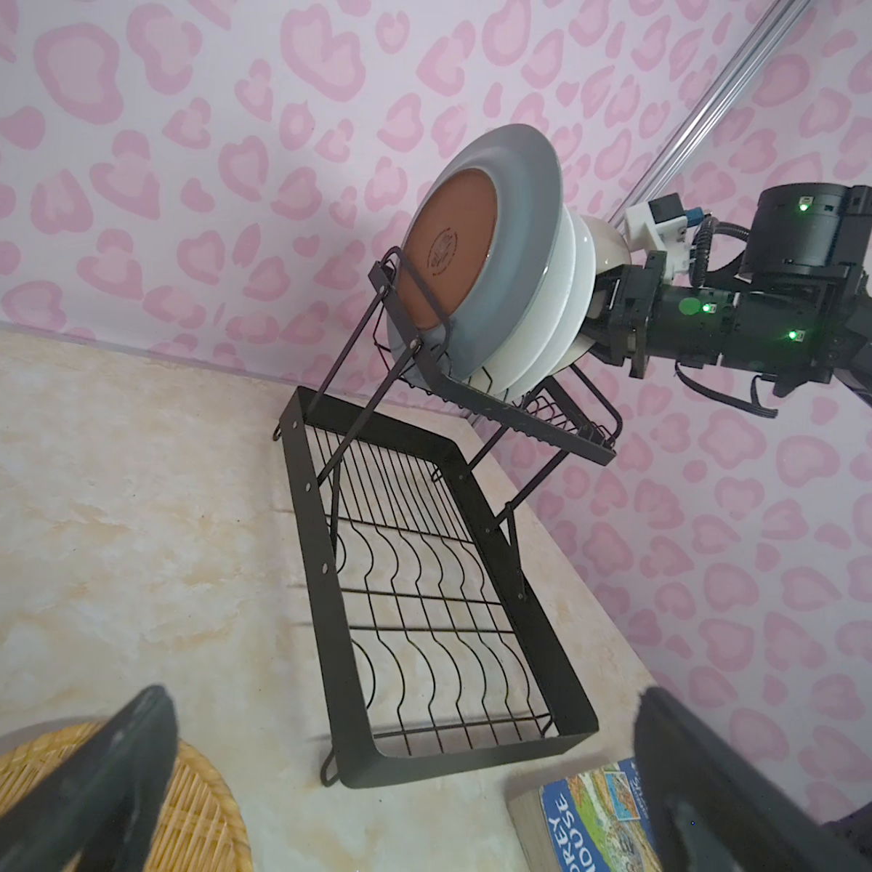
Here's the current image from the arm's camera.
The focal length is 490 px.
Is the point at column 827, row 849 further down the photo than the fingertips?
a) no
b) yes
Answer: b
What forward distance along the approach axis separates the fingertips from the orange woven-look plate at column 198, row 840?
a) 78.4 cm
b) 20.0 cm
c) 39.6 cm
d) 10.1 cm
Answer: d
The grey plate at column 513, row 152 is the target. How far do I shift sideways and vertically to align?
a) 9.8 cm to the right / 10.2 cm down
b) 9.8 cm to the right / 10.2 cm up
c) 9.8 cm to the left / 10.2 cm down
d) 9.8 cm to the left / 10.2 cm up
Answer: b
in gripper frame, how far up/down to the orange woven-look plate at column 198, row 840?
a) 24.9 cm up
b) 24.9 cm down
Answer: b
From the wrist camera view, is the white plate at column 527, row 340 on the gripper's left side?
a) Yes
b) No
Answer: b
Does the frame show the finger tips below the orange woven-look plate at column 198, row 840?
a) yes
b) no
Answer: b
